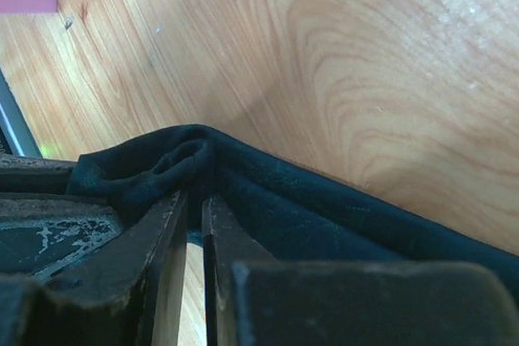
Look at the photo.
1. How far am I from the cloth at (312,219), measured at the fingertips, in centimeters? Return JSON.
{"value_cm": 4.1}
